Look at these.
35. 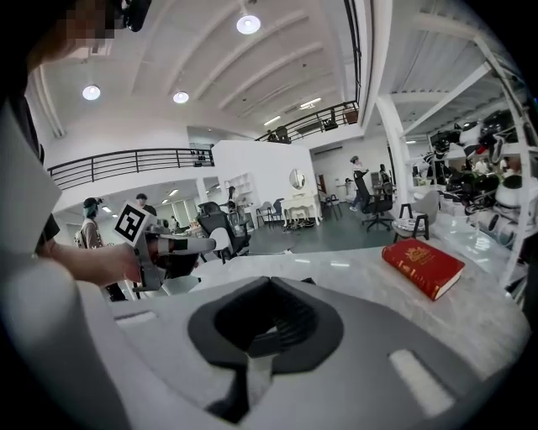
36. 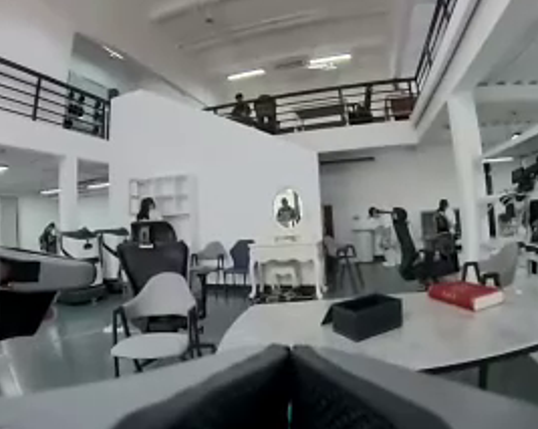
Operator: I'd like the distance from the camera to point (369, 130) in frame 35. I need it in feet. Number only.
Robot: 9.8
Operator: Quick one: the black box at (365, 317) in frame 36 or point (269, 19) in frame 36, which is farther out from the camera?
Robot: point (269, 19) in frame 36
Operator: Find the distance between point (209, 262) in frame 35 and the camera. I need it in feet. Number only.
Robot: 4.9
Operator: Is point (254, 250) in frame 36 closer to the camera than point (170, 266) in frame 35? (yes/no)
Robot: no
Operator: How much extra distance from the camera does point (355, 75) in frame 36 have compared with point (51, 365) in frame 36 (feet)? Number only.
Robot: 20.5
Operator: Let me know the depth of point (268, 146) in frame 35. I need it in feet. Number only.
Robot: 12.2
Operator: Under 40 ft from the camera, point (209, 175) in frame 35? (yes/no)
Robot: yes
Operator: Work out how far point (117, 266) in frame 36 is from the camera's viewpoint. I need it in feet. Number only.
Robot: 16.3
